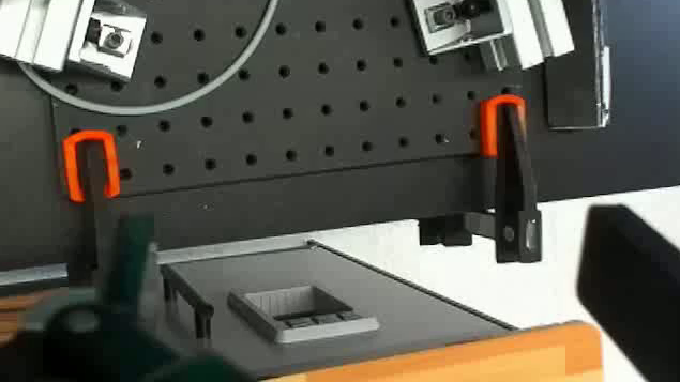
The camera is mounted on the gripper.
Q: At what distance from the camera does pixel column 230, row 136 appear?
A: Somewhere near 47.1 cm.
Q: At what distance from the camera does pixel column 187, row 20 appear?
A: Somewhere near 45.4 cm.
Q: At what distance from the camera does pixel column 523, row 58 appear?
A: Somewhere near 51.7 cm.
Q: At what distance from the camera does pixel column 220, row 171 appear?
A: Somewhere near 47.1 cm.
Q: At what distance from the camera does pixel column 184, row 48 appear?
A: Somewhere near 45.5 cm.
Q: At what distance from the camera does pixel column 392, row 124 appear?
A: Somewhere near 51.5 cm.
